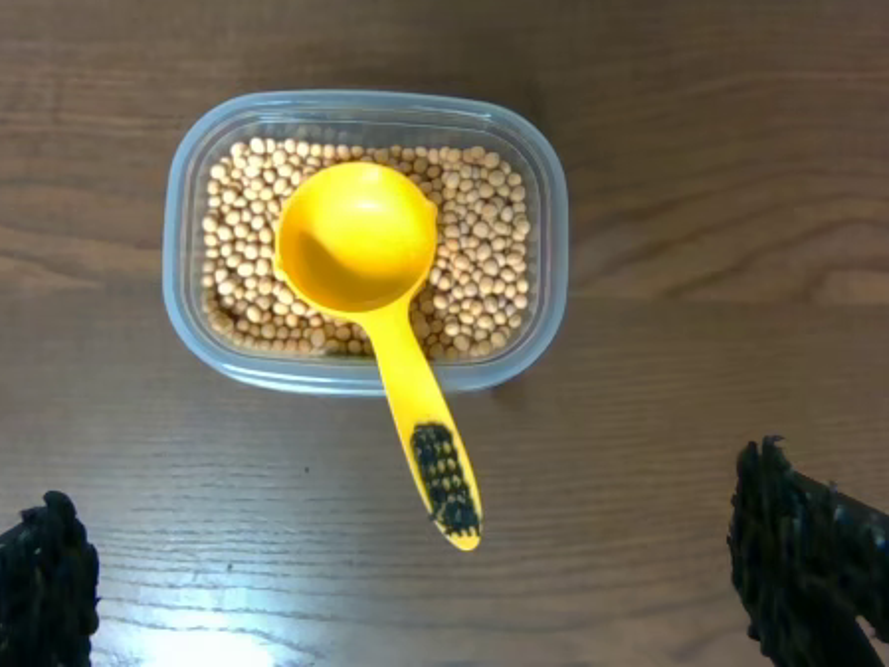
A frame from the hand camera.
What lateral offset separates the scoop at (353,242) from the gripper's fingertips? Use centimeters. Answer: Approximately 1.5 cm to the left.
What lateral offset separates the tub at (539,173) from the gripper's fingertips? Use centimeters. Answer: Approximately 6.1 cm to the right.
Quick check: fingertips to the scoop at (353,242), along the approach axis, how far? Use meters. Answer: Roughly 0.184 m ahead of the tips.
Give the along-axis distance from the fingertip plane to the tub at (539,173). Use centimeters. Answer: 19.2 cm or so.
